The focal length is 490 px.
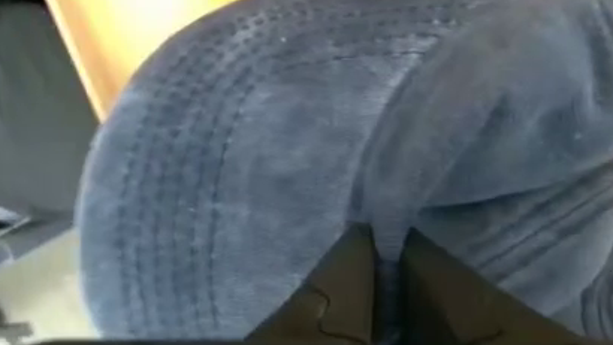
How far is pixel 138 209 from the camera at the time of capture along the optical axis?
119 millimetres

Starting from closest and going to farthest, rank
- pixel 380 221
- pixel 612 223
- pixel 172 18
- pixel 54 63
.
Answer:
pixel 380 221 < pixel 612 223 < pixel 172 18 < pixel 54 63

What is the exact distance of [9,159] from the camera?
57.5cm

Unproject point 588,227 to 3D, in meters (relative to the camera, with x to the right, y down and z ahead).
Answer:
(0.072, 0.014, 0.120)

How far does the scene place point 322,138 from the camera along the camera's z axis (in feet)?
0.374

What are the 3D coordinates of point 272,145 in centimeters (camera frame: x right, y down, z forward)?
(-0.8, -0.6, 11.6)

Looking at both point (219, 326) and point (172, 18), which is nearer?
point (219, 326)

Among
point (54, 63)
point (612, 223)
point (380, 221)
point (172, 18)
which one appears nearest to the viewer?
point (380, 221)

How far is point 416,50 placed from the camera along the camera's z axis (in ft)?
0.366

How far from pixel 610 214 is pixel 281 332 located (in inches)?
4.07

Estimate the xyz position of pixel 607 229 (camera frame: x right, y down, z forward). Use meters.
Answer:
(0.079, 0.015, 0.123)

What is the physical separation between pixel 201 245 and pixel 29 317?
5.231 feet

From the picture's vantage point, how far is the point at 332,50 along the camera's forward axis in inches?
4.52

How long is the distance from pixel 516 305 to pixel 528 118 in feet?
0.187

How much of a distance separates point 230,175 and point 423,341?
6.2 cm

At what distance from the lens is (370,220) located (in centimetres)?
10.4

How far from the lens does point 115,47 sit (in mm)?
188

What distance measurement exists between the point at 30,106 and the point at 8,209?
0.164 meters

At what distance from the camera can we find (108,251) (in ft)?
0.395

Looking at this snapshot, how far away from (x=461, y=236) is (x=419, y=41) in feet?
0.154

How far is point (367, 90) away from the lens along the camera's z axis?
112 millimetres

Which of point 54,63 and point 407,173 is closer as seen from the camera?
point 407,173

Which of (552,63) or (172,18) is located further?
(172,18)
